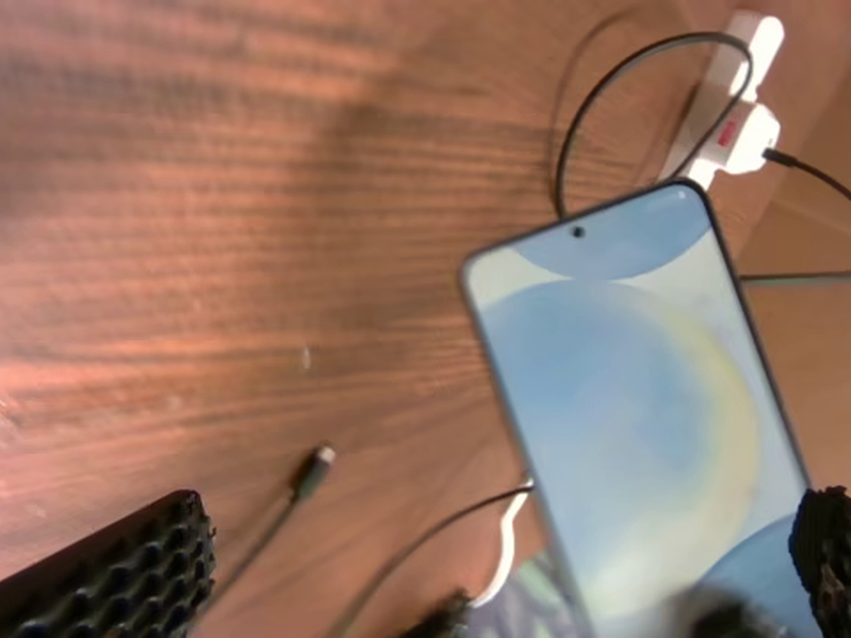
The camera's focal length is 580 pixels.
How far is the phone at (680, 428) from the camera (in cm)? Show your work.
Real size ≈ 7.2 cm
Edges: (534, 478), (776, 397)
Size in the image = √((776 - 534)² + (478 - 397)²) = 255 px
Depth = focal length · real size / size in the image = 580 · 7.2 / 255 = 16.4 cm
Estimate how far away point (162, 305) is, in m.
0.19
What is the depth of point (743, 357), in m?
0.16
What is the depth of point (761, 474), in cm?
16.0
